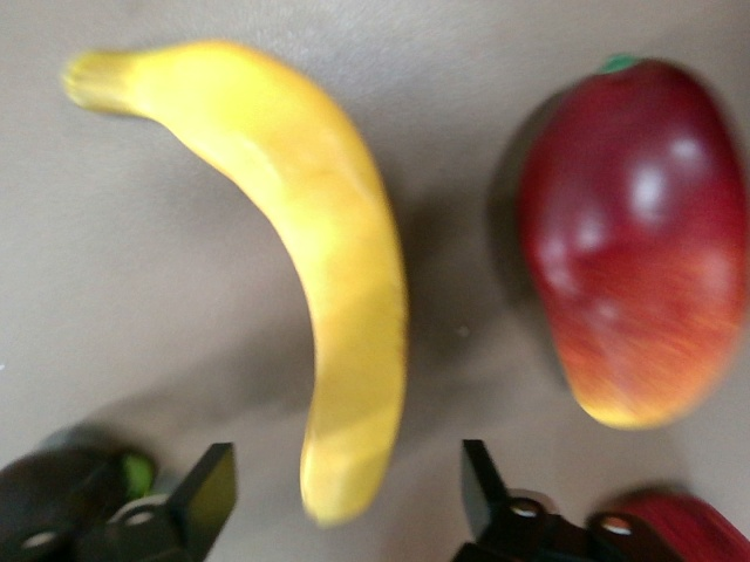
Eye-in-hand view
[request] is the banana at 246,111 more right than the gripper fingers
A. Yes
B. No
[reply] B.
